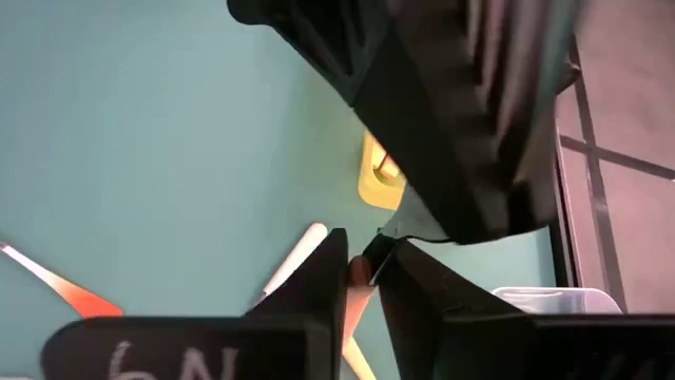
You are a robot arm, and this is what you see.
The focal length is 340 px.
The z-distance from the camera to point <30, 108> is 324 mm.
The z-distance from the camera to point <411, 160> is 63 mm.
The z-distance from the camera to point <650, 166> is 1741 mm.
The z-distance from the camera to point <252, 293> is 310 mm.
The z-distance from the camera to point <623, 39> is 2121 mm.
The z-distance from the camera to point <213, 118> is 364 mm.
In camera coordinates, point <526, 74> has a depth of 53 mm.
